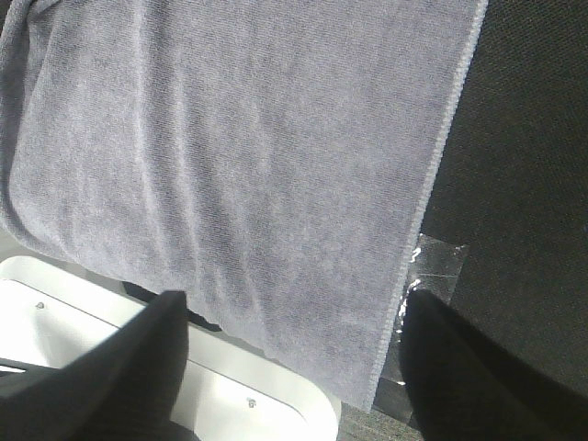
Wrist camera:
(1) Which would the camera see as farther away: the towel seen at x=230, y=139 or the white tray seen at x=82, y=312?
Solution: white tray
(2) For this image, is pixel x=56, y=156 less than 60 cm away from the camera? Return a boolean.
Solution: True
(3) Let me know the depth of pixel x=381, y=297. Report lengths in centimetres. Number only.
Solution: 28.5
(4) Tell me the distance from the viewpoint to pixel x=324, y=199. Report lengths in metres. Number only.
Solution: 0.281
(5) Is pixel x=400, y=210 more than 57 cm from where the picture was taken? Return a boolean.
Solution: False
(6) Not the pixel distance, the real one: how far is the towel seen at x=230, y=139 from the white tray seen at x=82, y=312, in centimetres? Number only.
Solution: 39.8
